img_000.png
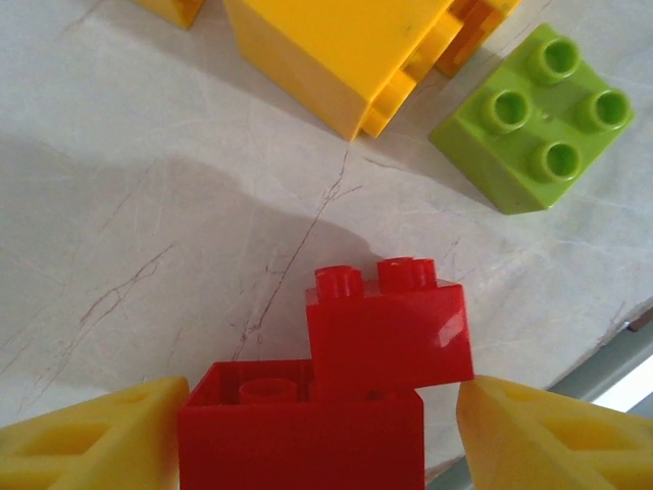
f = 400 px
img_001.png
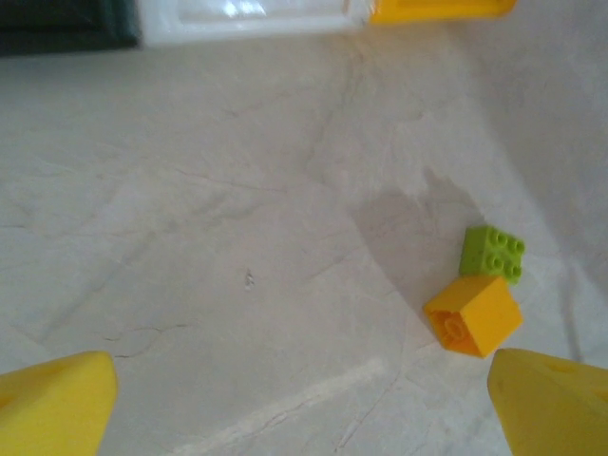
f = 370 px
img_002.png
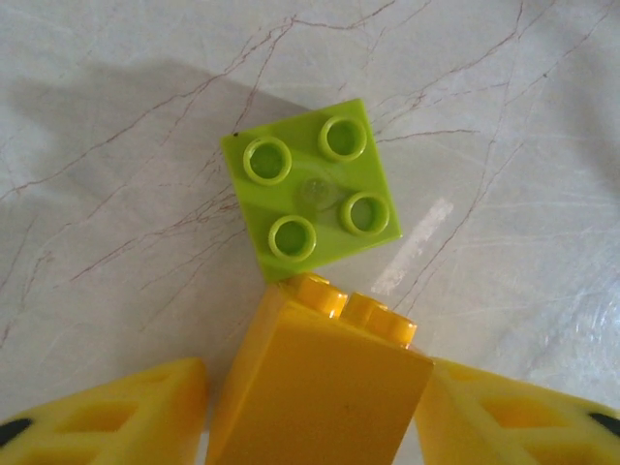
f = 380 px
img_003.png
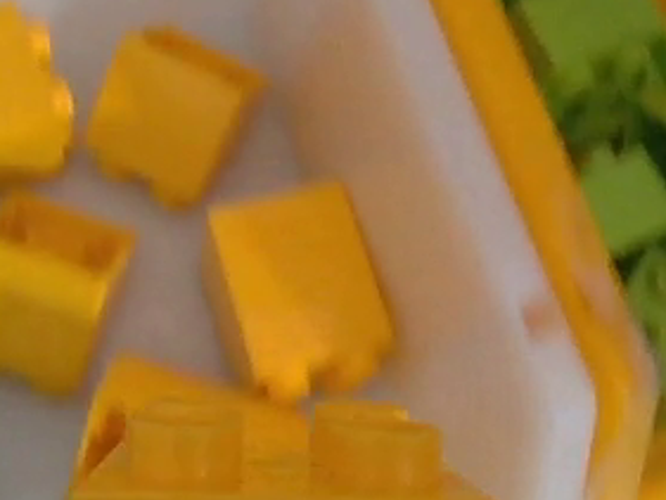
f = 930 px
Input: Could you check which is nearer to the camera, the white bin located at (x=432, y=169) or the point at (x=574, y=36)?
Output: It looks like the white bin located at (x=432, y=169) is nearer.
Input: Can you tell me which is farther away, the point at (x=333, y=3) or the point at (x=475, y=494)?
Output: The point at (x=333, y=3), I'd say.
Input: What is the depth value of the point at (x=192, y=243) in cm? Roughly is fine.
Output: Approximately 23 centimetres.
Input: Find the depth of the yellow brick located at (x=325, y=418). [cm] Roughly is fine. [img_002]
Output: Approximately 7 centimetres.
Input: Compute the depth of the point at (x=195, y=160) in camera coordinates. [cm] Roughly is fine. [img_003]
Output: Estimated at 22 centimetres.
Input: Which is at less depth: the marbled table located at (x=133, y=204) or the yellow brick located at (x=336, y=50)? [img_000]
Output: The yellow brick is nearer.
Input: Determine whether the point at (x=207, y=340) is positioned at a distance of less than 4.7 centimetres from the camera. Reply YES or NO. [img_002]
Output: NO
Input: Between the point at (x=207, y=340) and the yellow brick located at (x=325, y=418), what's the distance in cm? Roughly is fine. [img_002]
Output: Looks like 4 centimetres.
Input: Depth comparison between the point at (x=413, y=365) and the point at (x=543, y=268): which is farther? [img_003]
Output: It's the point at (x=413, y=365).
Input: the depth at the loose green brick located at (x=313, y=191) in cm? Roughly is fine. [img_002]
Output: It's roughly 8 centimetres from the lens.
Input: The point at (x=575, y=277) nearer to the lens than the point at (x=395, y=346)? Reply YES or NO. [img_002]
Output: NO
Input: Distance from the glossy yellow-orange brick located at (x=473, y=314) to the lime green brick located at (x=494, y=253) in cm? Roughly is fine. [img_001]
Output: roughly 5 centimetres
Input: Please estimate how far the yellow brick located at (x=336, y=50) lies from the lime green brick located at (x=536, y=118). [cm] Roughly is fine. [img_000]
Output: The distance is about 5 centimetres.
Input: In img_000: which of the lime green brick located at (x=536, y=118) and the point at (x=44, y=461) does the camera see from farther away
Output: Looks like the lime green brick located at (x=536, y=118).
